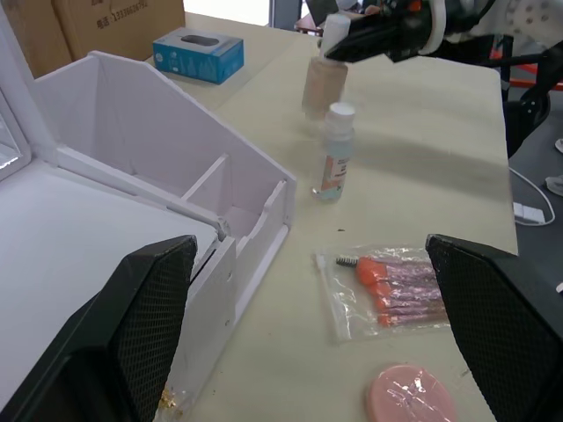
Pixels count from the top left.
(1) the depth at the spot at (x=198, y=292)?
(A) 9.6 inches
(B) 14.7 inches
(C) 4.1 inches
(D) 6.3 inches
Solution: D
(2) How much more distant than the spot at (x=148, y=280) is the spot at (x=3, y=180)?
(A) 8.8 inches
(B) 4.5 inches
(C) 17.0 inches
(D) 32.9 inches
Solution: B
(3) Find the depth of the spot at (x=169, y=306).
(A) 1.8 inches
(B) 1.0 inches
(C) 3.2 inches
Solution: C
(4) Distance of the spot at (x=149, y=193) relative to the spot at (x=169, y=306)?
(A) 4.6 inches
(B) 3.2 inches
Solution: A
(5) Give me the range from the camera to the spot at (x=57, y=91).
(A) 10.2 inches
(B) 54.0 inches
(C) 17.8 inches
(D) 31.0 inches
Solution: A
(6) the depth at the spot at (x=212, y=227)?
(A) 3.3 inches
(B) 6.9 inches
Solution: B
